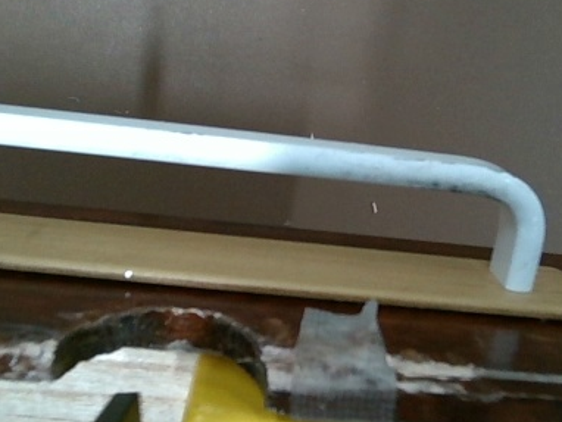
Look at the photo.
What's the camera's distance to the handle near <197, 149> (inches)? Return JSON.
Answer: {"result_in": 5.2}
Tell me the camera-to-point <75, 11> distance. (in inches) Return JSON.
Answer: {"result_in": 10.4}
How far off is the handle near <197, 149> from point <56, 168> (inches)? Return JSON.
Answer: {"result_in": 7.3}
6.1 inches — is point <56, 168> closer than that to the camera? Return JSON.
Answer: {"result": false}
